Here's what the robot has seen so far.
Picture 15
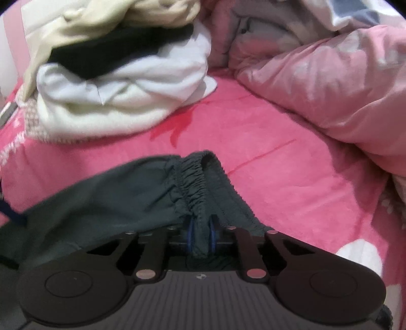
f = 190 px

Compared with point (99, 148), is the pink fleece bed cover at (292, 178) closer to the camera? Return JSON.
{"value": true}
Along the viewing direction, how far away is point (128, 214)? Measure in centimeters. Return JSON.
{"value_cm": 14.2}
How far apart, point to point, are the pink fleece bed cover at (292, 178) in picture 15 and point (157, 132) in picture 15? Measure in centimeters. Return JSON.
{"value_cm": 17.3}
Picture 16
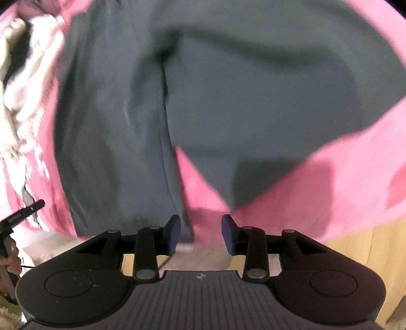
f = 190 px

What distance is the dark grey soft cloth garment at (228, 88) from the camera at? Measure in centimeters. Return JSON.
{"value_cm": 18.5}
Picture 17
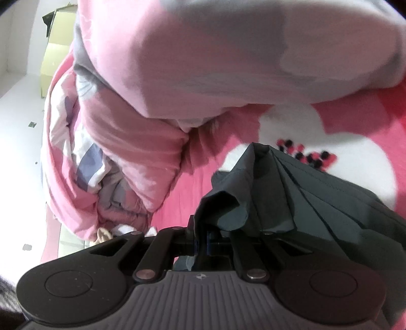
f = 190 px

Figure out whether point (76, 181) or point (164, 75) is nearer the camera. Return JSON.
{"value": "point (164, 75)"}
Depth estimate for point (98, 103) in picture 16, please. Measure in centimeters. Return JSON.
{"value_cm": 25.1}
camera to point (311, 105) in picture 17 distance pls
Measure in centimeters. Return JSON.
{"value_cm": 18.3}
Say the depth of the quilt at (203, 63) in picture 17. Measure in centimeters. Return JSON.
{"value_cm": 10.4}
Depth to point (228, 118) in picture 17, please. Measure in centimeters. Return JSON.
{"value_cm": 31.5}
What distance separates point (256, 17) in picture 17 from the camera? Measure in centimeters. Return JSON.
{"value_cm": 6.2}
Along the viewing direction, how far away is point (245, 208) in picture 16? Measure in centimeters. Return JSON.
{"value_cm": 19.8}
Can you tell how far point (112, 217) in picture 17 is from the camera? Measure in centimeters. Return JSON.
{"value_cm": 52.8}
